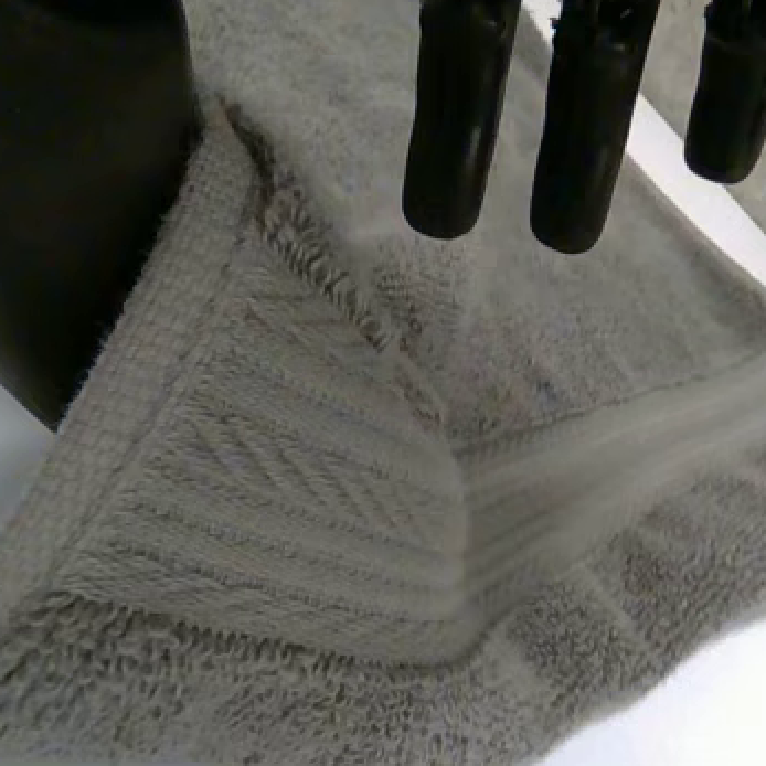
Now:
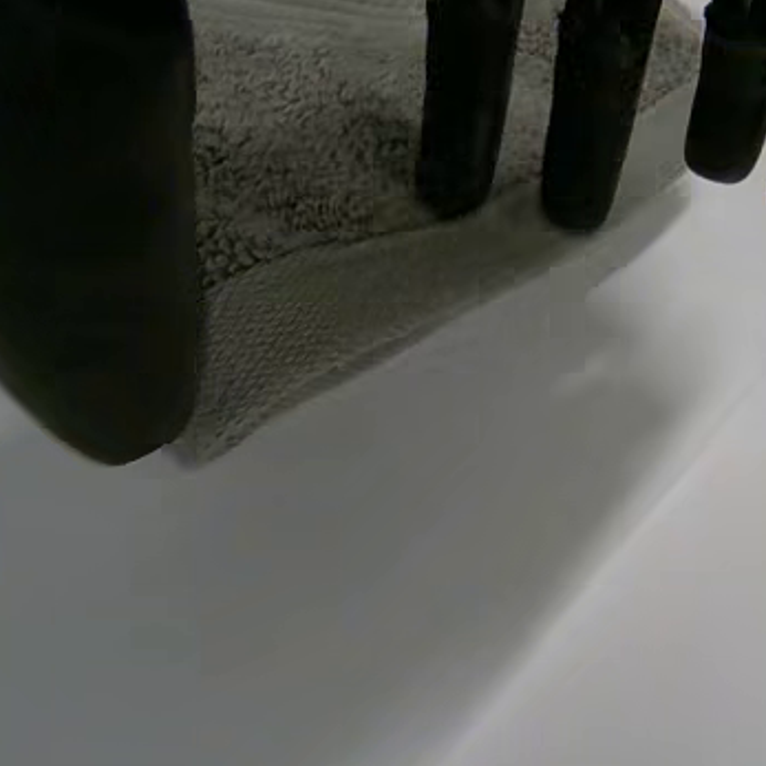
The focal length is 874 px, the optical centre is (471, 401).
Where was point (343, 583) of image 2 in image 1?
out of view
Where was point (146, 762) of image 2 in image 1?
out of view
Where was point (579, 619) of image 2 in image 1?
out of view
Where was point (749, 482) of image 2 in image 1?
out of view
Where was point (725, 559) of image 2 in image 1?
out of view
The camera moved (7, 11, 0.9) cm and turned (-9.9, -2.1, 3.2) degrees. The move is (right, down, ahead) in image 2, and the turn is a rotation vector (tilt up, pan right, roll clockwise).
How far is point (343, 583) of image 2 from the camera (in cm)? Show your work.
Same point in image 1: out of view, so can't triangulate
Estimated depth: about 14.2 cm
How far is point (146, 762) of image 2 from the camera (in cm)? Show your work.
Same point in image 1: out of view, so can't triangulate
Estimated depth: about 11.6 cm
